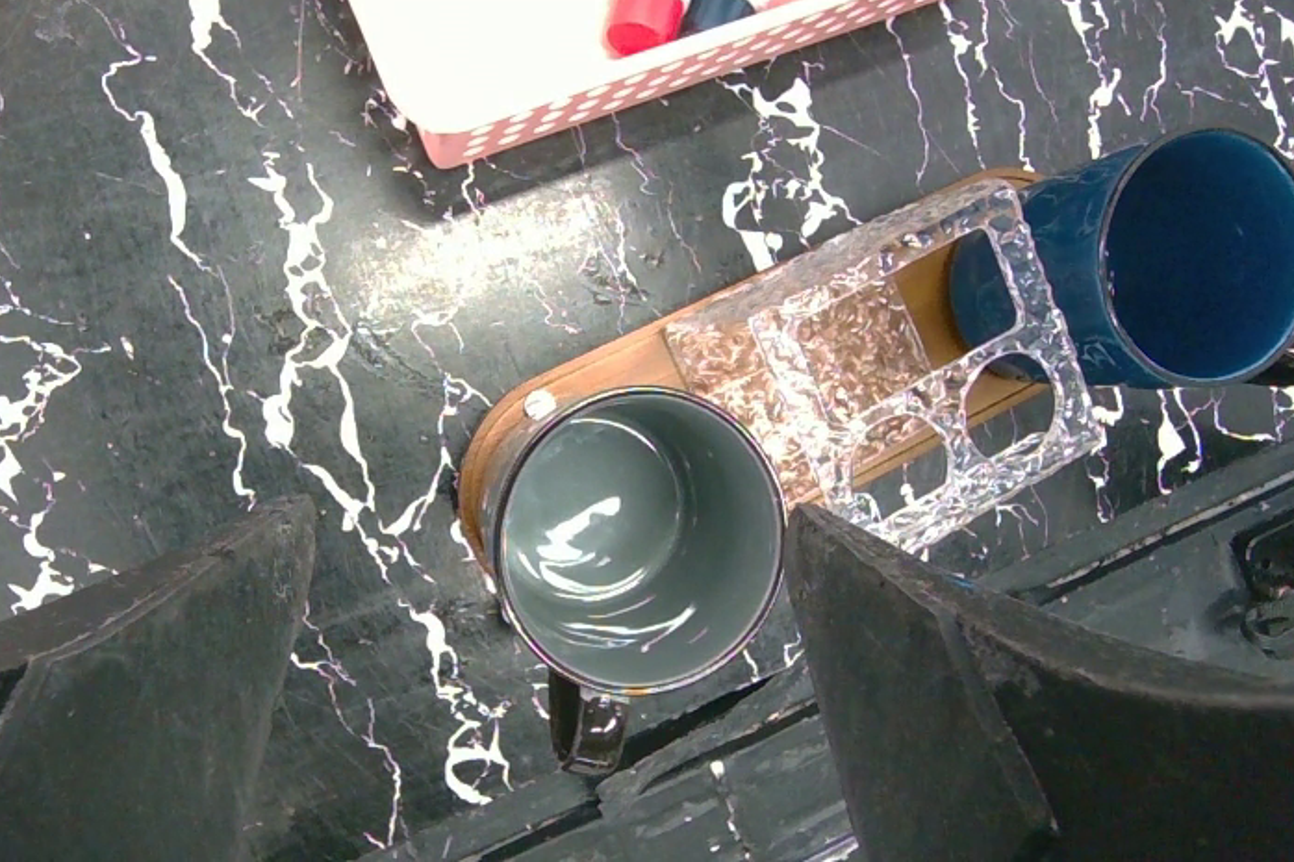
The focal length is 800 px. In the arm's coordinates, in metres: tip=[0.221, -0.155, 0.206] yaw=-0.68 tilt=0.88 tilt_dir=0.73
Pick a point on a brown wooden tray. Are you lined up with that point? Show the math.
Brown wooden tray: at (629, 362)
Where the gripper would land if it went straight down: (496, 483)
Error right in the picture ≈ 0.063 m
Error up in the picture ≈ 0.040 m
Picture right, in the arm's axes = (cos(yaw), sin(yaw)) = (cos(-0.68), sin(-0.68)) = (0.778, -0.629)
Picture up, in the arm's axes = (-sin(yaw), cos(yaw)) = (0.629, 0.778)
Move = error right · picture right + error up · picture up = 0.063 · (0.778, -0.629) + 0.040 · (0.629, 0.778) = (0.074, -0.009) m
New position = tip + move = (0.221, -0.155) + (0.074, -0.009) = (0.295, -0.164) m
Distance to move = √(0.074² + (-0.009)²) = 0.075 m
Lined up (within 0.02 m)? 0.075 ≥ 0.02, so no
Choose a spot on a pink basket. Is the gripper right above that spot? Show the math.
Pink basket: at (449, 17)
Where the gripper would land if it went straight down: (496, 483)
Error right in the picture ≈ -0.008 m
Error up in the picture ≈ 0.179 m
Picture right, in the arm's axes = (cos(yaw), sin(yaw)) = (cos(-0.68), sin(-0.68)) = (0.778, -0.629)
Picture up, in the arm's axes = (-sin(yaw), cos(yaw)) = (0.629, 0.778)
Move = error right · picture right + error up · picture up = -0.008 · (0.778, -0.629) + 0.179 · (0.629, 0.778) = (0.106, 0.144) m
New position = tip + move = (0.221, -0.155) + (0.106, 0.144) = (0.327, -0.011) m
Distance to move = √(0.106² + 0.144²) = 0.179 m
Lined up (within 0.02 m)? 0.179 ≥ 0.02, so no
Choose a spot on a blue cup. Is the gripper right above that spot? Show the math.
Blue cup: at (1170, 227)
Where the gripper would land if it went straight down: (496, 483)
Error right in the picture ≈ 0.272 m
Error up in the picture ≈ 0.095 m
Picture right, in the arm's axes = (cos(yaw), sin(yaw)) = (cos(-0.68), sin(-0.68)) = (0.778, -0.629)
Picture up, in the arm's axes = (-sin(yaw), cos(yaw)) = (0.629, 0.778)
Move = error right · picture right + error up · picture up = 0.272 · (0.778, -0.629) + 0.095 · (0.629, 0.778) = (0.271, -0.097) m
New position = tip + move = (0.221, -0.155) + (0.271, -0.097) = (0.492, -0.252) m
Distance to move = √(0.271² + (-0.097)²) = 0.288 m
Lined up (within 0.02 m)? 0.288 ≥ 0.02, so no
